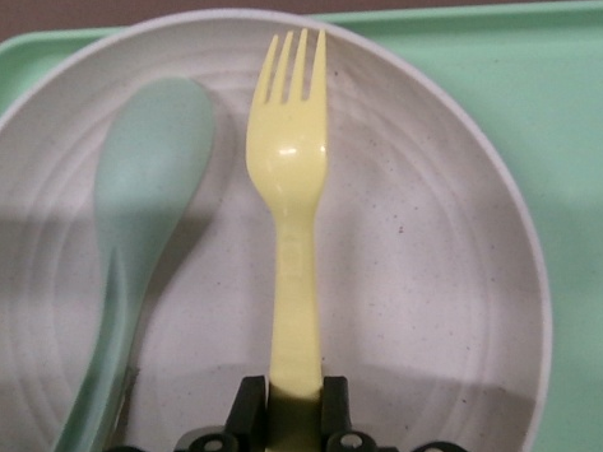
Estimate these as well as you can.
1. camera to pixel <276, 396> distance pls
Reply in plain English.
The camera is 0.14 m from pixel <276, 396>.
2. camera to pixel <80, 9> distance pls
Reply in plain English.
The camera is 0.19 m from pixel <80, 9>.
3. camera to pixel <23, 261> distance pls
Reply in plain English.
The camera is 0.18 m from pixel <23, 261>.
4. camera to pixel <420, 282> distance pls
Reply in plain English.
The camera is 0.16 m from pixel <420, 282>.
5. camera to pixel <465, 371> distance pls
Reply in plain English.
The camera is 0.16 m from pixel <465, 371>.
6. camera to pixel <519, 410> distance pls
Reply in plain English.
The camera is 0.15 m from pixel <519, 410>.
